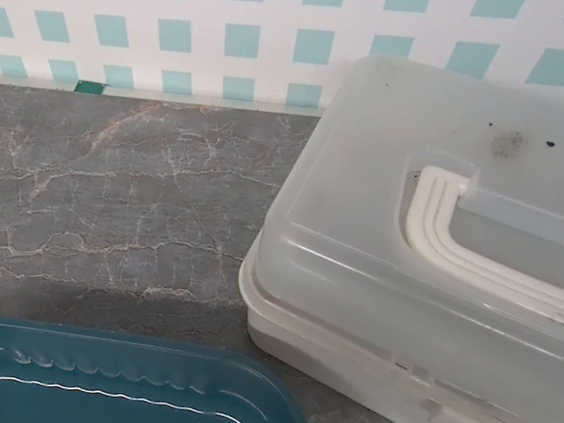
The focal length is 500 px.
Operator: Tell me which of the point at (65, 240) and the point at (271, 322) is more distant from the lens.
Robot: I think the point at (65, 240).
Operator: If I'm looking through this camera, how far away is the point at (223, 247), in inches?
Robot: It's roughly 15.3 inches from the lens.
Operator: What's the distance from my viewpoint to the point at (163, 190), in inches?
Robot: It's 16.2 inches away.
